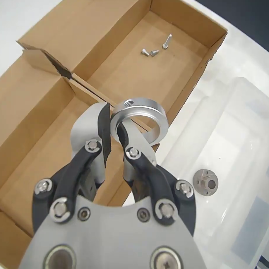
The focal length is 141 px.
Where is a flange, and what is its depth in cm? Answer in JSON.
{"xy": [206, 182], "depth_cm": 28.2}
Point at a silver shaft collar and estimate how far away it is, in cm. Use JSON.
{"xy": [139, 112], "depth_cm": 12.2}
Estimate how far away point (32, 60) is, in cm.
33.8
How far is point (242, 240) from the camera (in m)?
0.282
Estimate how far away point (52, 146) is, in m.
0.302
